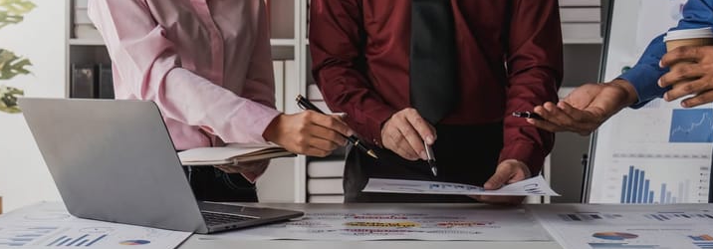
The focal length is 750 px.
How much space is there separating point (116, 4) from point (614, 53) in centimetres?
196

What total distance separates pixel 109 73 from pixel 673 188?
2179mm

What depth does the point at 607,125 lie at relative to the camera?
2.79m

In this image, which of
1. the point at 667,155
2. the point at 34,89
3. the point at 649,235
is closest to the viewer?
the point at 649,235

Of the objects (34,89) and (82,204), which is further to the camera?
(34,89)

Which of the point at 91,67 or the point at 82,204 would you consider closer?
the point at 82,204

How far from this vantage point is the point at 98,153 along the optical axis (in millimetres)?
1016

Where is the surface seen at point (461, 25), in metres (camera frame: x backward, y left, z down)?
(-1.67, -0.23, -0.22)

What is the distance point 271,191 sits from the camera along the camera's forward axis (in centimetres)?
330

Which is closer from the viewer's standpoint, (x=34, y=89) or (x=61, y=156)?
(x=61, y=156)

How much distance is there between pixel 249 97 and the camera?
1.66m

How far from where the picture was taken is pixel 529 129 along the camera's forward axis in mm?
1572

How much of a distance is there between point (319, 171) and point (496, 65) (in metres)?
1.45

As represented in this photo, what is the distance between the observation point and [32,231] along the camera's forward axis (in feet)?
3.31

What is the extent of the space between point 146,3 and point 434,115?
0.64 m

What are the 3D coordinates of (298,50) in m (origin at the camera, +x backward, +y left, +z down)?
(-3.04, 0.24, -0.30)

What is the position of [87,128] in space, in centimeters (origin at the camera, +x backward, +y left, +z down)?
(-100, 36, 1)

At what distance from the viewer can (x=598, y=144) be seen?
283 centimetres

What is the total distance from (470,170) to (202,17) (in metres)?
0.67

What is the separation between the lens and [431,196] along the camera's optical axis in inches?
73.7

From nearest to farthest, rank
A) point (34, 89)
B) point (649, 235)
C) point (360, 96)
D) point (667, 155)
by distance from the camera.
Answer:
point (649, 235) < point (360, 96) < point (667, 155) < point (34, 89)

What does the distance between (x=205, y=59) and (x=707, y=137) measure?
71.2 inches

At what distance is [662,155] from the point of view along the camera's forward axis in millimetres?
2643
